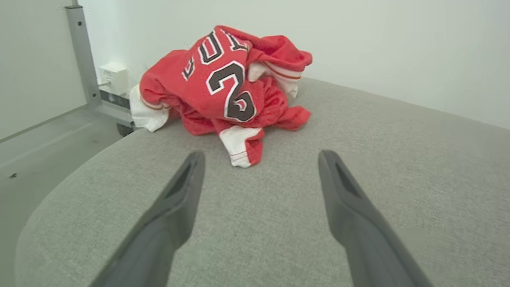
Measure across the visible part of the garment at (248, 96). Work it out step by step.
Physical size ≈ 19.5 cm
Edge pixels: (159, 60), (306, 120)
Size in the image = √((306 - 159)² + (120 - 60)²) = 159 px
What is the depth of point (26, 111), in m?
0.73
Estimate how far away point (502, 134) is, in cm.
40.0
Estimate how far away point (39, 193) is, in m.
0.70
